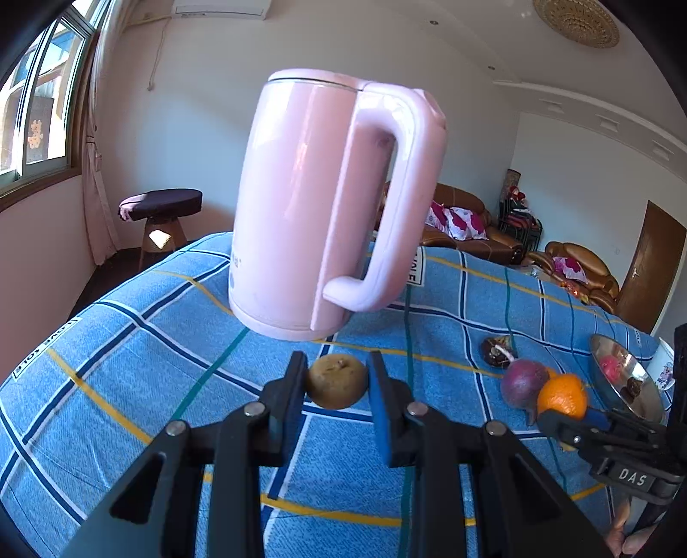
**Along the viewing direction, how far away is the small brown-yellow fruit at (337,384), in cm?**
10.0 cm

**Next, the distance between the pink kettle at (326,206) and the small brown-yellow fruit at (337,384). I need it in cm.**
12.8 cm

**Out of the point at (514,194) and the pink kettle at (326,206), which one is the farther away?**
The point at (514,194)

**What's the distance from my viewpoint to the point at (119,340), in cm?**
15.1 cm

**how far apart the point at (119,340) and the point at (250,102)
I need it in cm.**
225.1 cm

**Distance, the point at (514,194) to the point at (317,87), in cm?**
437.2 cm

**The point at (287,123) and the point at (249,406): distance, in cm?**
17.3 cm

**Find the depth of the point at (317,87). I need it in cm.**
13.8 cm

